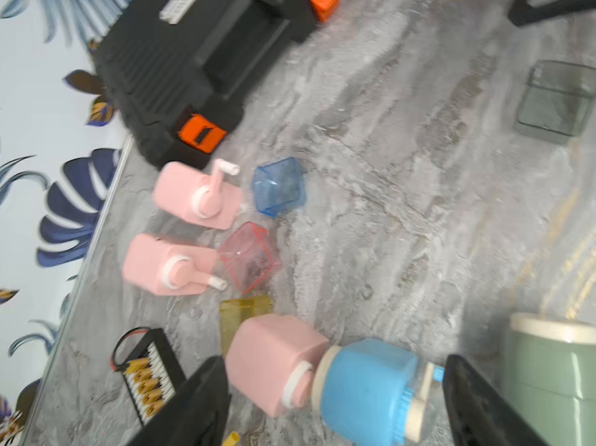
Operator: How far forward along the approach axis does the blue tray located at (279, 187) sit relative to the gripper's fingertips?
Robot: 11.4 inches
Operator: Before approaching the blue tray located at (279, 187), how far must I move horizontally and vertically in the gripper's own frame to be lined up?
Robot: 2.8 inches to the left, 2.9 inches down
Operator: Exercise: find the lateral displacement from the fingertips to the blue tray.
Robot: 2.8 inches to the left
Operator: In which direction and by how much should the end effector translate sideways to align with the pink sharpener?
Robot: 2.1 inches to the left
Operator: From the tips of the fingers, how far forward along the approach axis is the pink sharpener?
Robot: 4.5 inches
